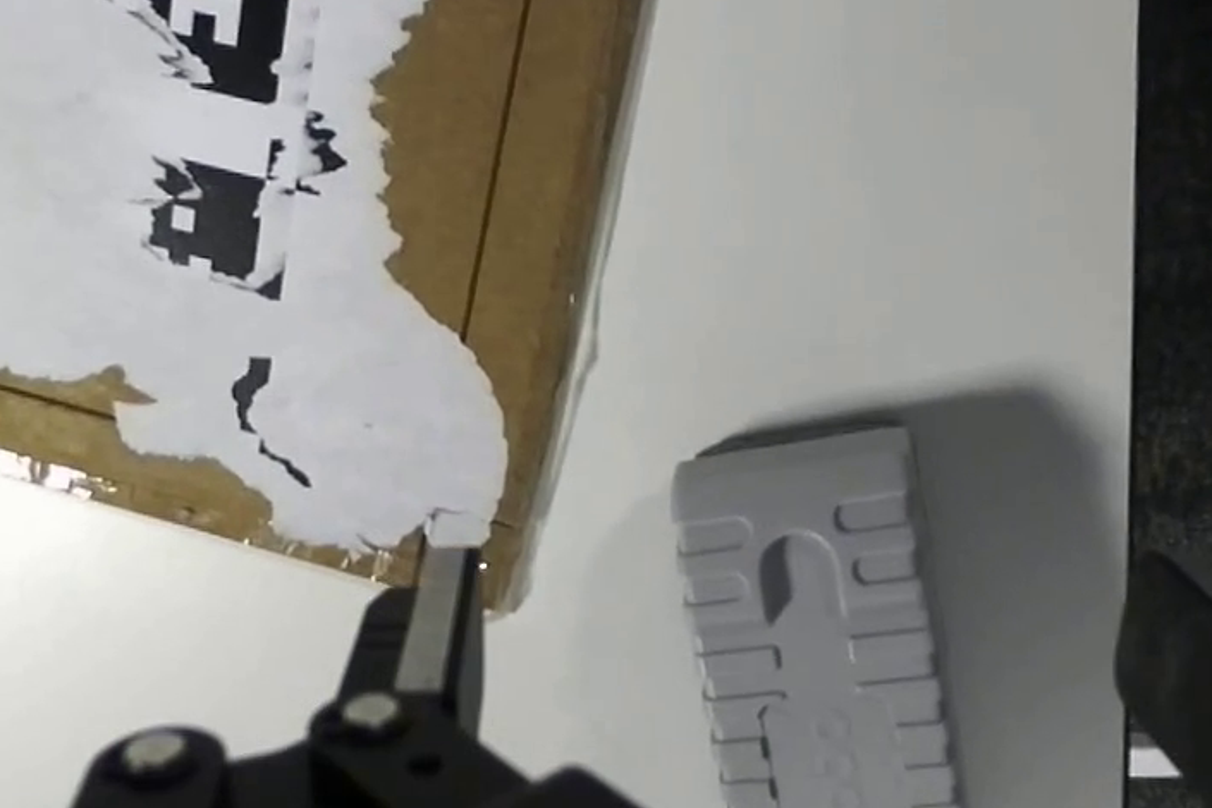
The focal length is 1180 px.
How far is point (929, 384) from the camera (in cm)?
29.1
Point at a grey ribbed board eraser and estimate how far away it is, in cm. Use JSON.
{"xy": [791, 509], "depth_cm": 25.8}
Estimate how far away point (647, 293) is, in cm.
29.7
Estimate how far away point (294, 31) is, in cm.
29.0
